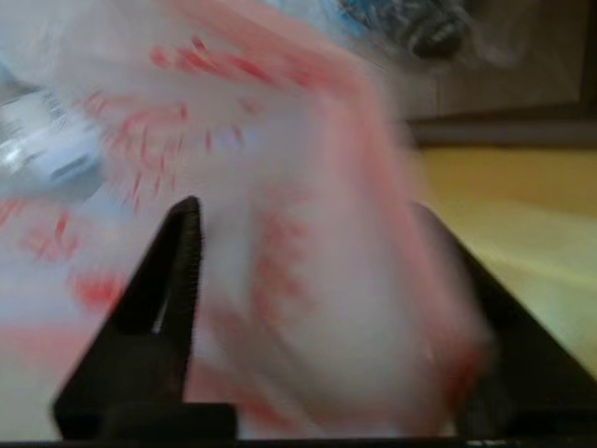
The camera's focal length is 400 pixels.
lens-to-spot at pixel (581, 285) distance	21.6 cm.
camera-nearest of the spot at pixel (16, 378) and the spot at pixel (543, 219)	The spot at pixel (543, 219).
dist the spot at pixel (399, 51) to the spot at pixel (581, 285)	24.0 cm.
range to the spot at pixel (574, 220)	19.7 cm.
